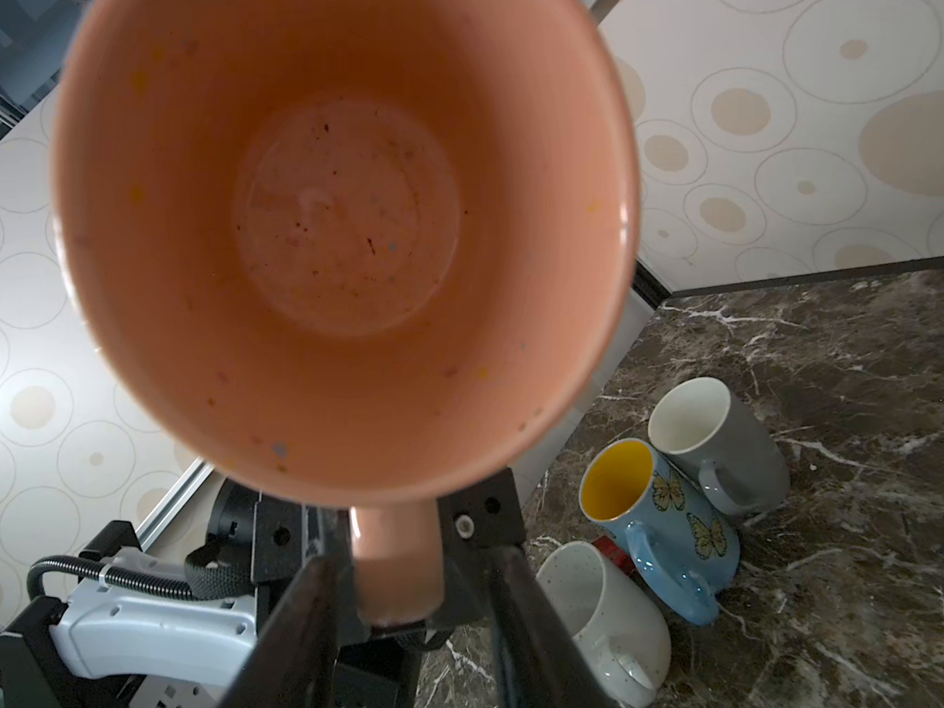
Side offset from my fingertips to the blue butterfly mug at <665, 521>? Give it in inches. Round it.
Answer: right: 8 inches
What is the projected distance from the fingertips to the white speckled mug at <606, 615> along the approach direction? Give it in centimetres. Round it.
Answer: 17 centimetres
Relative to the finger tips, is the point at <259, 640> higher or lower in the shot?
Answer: lower
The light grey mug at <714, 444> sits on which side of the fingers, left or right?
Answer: right
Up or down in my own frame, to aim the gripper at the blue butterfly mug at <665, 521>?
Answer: down
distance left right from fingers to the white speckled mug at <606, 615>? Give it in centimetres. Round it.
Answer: right: 16 centimetres
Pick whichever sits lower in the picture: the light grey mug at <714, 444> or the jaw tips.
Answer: the jaw tips
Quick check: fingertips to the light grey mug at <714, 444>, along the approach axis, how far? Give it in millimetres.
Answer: 234 millimetres
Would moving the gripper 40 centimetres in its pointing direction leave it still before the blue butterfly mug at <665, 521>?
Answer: no
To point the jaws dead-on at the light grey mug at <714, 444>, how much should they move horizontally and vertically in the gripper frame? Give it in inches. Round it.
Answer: right: 10 inches and down: 7 inches
